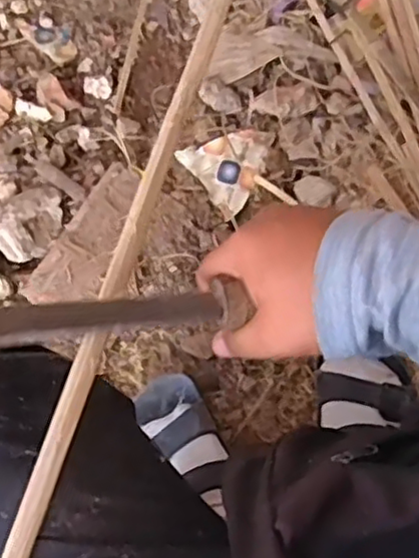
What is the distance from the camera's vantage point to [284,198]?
830 millimetres

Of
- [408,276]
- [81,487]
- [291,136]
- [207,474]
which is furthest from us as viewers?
[291,136]

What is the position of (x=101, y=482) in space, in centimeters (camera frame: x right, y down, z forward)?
(-6.1, 11.6, 37.9)

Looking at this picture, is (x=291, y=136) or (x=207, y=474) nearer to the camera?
(x=207, y=474)

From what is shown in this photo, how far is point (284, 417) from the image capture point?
0.766 m

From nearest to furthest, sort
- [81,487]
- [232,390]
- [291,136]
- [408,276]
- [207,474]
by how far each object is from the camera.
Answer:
1. [408,276]
2. [81,487]
3. [207,474]
4. [232,390]
5. [291,136]

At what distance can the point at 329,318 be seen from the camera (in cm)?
35.6

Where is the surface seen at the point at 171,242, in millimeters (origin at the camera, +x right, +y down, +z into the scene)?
(-45, -43, 819)

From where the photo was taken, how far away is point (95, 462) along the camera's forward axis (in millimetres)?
382

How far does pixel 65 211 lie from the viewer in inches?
32.18

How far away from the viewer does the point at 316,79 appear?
854 millimetres

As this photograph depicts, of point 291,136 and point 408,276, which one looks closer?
point 408,276

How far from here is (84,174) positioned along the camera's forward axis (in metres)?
0.841

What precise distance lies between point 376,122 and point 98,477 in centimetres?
60.1

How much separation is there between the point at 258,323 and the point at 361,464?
10.3 centimetres

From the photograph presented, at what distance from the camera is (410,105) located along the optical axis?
2.627ft

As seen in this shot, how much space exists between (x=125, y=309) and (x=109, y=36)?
0.661 metres

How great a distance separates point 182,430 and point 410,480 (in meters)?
0.425

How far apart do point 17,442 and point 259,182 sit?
0.530m

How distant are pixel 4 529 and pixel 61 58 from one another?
2.376 ft

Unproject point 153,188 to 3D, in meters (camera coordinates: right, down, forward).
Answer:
(-0.034, -0.054, 0.415)

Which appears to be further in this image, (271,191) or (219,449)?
(271,191)

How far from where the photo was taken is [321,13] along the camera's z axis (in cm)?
86.8
